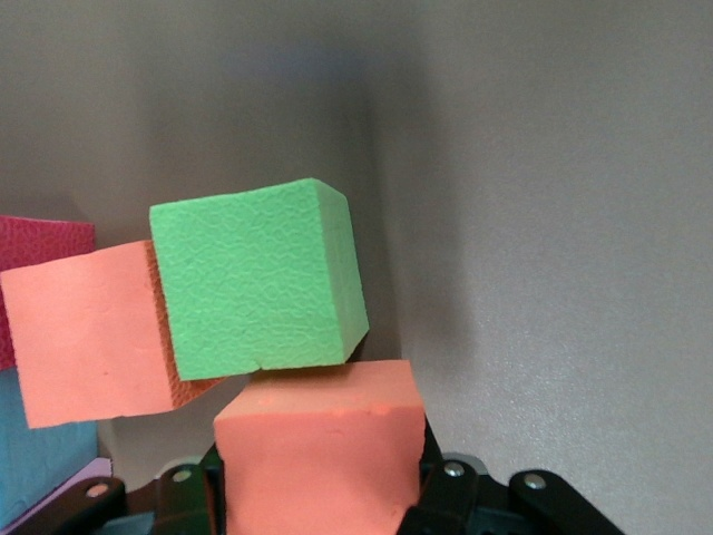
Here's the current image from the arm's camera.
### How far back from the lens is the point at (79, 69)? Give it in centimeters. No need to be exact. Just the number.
21

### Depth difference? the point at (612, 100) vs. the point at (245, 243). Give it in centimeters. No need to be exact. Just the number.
4

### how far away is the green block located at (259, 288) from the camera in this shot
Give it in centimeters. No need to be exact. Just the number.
13

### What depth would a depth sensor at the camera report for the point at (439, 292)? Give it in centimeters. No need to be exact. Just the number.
19

